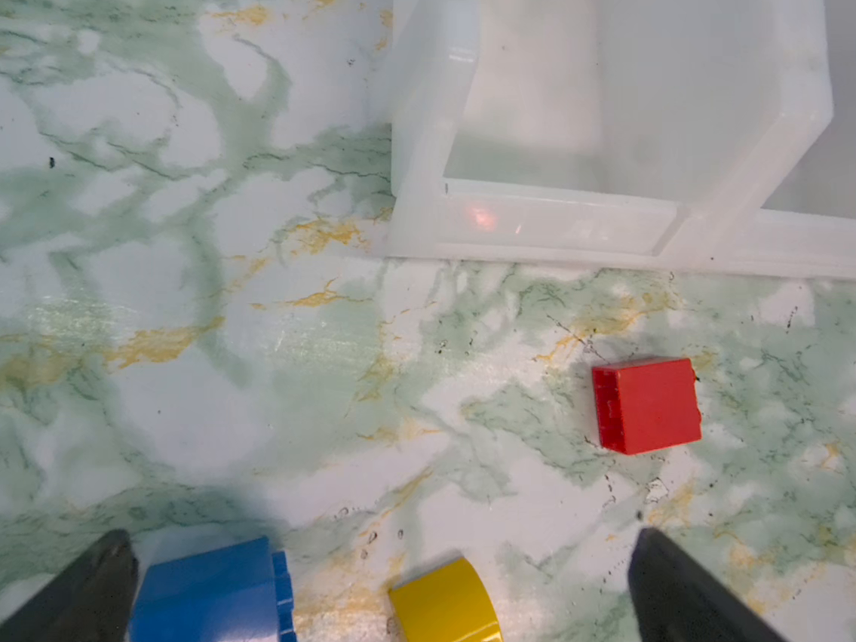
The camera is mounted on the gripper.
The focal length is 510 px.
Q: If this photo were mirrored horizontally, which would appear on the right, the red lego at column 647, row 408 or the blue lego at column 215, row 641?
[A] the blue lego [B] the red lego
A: [A] the blue lego
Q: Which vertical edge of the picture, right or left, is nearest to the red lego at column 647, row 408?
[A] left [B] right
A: [B] right
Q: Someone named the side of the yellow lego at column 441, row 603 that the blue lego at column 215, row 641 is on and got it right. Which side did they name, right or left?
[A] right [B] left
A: [B] left
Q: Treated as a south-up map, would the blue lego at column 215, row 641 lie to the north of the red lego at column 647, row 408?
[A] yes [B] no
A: [A] yes
